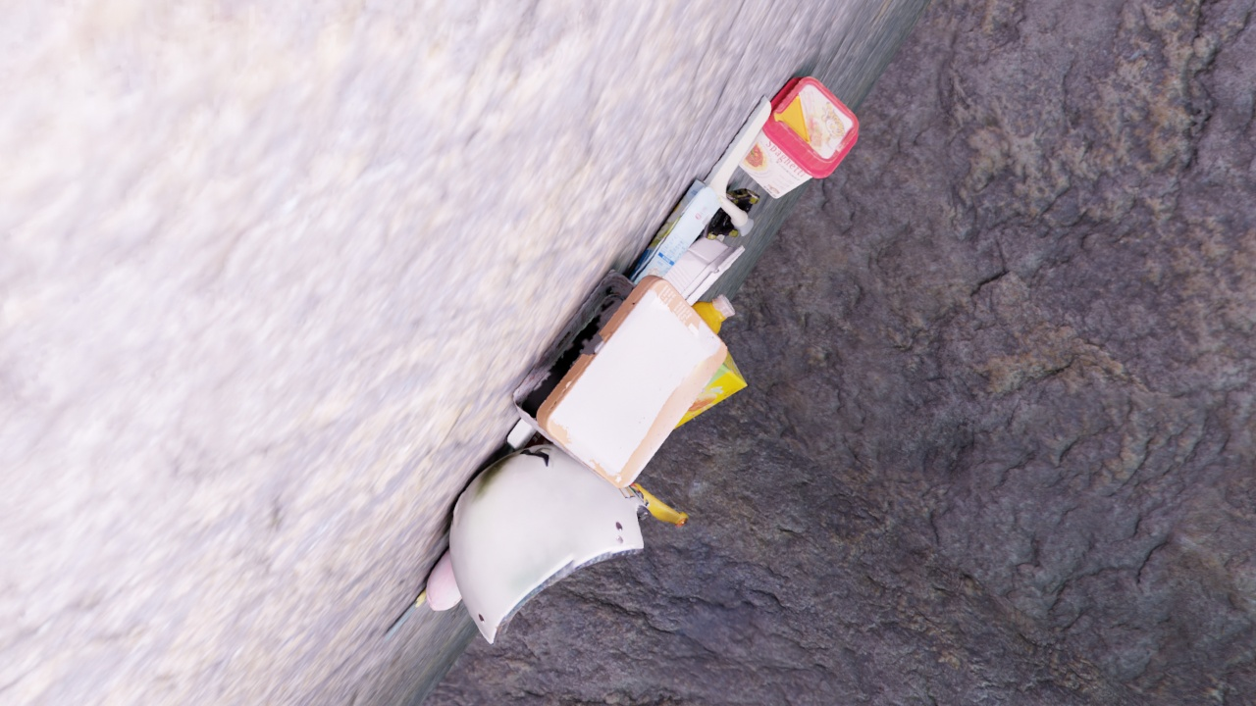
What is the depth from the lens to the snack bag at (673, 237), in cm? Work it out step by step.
Edges: (705, 184), (634, 282)
Real span parallel to the image plane ≈ 13.9 cm
Apparent span = √((705 - 634)² + (282 - 184)²) = 121 px
Focal length ≈ 900 px
Distance = focal length × real span / apparent span = 900 × 13.9 / 121 = 103.4 cm
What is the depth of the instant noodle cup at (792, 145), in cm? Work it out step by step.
Edges: (837, 98), (759, 186)
Real span parallel to the image plane ≈ 15.3 cm
Apparent span = √((837 - 759)² + (186 - 98)²) = 118 px
Distance = focal length × real span / apparent span = 900 × 15.3 / 118 = 116.7 cm
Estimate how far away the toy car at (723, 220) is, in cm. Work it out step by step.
Edges: (746, 188), (717, 239)
Real span parallel to the image plane ≈ 8.3 cm
Apparent span = √((746 - 717)² + (239 - 188)²) = 59 px
Distance = focal length × real span / apparent span = 900 × 8.3 / 59 = 126.6 cm
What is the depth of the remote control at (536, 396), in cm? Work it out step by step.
Edges: (547, 358), (516, 449)
Real span parallel to the image plane ≈ 11.0 cm
Apparent span = √((547 - 516)² + (449 - 358)²) = 96 px
Distance = focal length × real span / apparent span = 900 × 11.0 / 96 = 103.1 cm
